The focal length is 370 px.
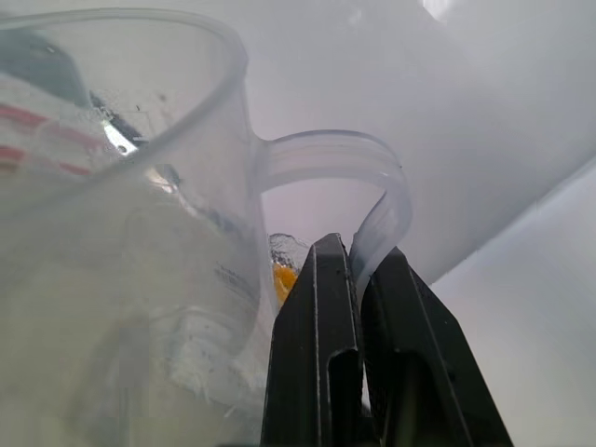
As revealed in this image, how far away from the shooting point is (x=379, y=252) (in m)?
0.08

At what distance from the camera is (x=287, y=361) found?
0.199 feet

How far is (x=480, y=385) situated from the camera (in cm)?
6.0

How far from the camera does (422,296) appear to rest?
0.227ft

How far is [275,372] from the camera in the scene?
0.06 m

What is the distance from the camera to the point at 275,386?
0.06 metres

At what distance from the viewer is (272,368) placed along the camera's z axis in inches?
2.44
